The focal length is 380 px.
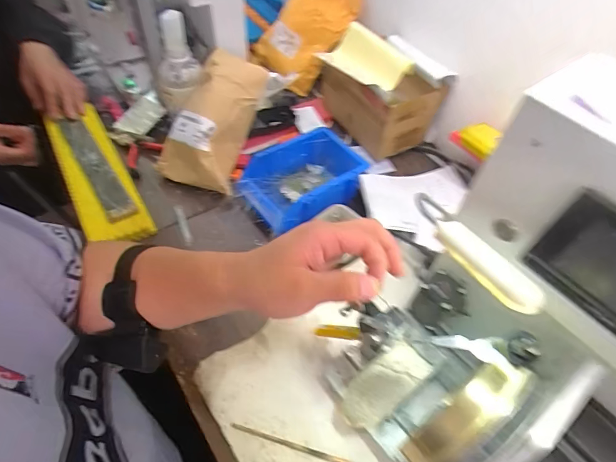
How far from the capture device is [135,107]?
0.721m

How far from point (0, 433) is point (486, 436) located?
0.335 meters

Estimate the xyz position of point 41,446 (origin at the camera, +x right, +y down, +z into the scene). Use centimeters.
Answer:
(-20.9, 16.9, 29.7)

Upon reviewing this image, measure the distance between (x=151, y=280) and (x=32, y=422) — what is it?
13.8 centimetres

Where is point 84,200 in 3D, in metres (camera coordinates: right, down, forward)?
(-0.341, -0.047, 0.577)

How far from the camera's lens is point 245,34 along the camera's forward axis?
0.963 meters

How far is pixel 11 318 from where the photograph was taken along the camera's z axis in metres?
0.297

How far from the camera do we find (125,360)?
1.204 ft

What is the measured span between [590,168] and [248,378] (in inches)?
15.63

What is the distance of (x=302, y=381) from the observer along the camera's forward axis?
46.1 cm

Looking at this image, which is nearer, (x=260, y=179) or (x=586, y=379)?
(x=586, y=379)

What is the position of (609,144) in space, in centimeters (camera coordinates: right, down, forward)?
(18.1, -5.2, 22.7)

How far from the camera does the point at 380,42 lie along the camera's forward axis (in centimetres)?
66.5

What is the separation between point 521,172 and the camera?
0.286 m

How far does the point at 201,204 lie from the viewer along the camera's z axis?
61.3 centimetres

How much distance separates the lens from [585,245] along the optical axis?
10.48 inches

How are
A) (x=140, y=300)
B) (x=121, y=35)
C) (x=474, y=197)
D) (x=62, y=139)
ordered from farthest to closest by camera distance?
(x=121, y=35) > (x=62, y=139) > (x=140, y=300) > (x=474, y=197)

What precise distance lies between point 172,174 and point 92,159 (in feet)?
0.421

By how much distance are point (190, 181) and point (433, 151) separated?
0.447 meters

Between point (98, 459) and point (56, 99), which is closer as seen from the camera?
point (98, 459)

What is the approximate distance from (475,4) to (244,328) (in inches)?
26.93

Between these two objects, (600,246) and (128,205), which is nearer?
(600,246)

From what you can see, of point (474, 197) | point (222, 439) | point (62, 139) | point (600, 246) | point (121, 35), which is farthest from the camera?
point (121, 35)
